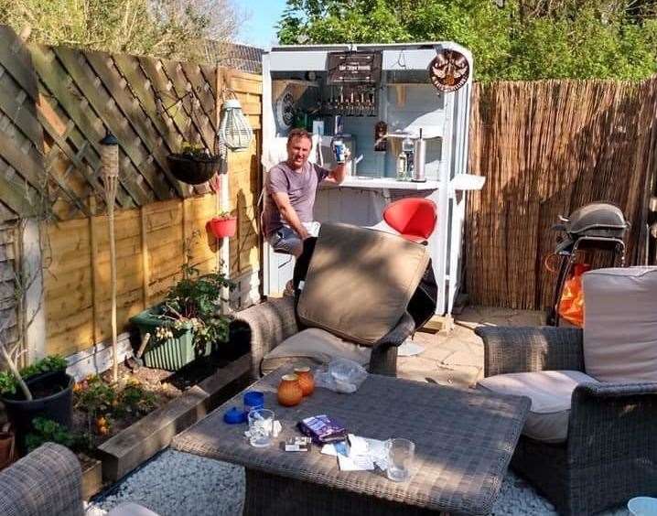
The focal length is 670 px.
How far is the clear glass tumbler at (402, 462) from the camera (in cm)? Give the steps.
Edges: (402, 438), (398, 482)
Physical size ≈ 13.6 cm
Size in pixels = sqrt((402 - 398)^2 + (482 - 438)^2) = 44 px
Depth = focal length * physical size / size in pixels = 670 * 13.6 / 44 = 207.1 cm
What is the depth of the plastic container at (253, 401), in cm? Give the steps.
Edges: (242, 401), (264, 401)
Physical size ≈ 8.2 cm
Size in pixels = 264 - 242 = 22 px
Depth = focal length * physical size / size in pixels = 670 * 8.2 / 22 = 249.7 cm
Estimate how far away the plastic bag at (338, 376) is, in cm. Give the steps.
Edges: (314, 375), (368, 375)
Physical size ≈ 22.2 cm
Size in pixels = 368 - 314 = 54 px
Depth = focal length * physical size / size in pixels = 670 * 22.2 / 54 = 275.4 cm
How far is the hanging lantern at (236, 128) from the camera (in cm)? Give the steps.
Edges: (235, 98), (235, 151)
Physical size ≈ 37.0 cm
Size in pixels = 151 - 98 = 53 px
Depth = focal length * physical size / size in pixels = 670 * 37.0 / 53 = 467.7 cm
